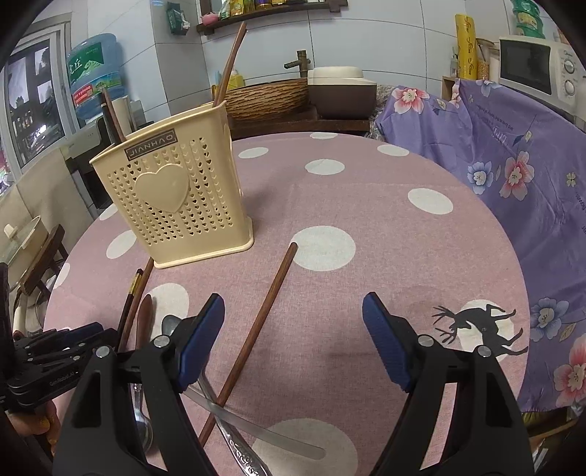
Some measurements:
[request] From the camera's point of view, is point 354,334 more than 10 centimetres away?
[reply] Yes
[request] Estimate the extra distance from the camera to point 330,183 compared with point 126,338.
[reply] 17.2 centimetres
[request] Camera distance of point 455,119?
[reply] 56.6 centimetres
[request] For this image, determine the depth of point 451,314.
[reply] 15.5 centimetres
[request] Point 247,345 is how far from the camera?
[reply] 16.3 centimetres
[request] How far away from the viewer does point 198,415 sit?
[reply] 11.9 centimetres
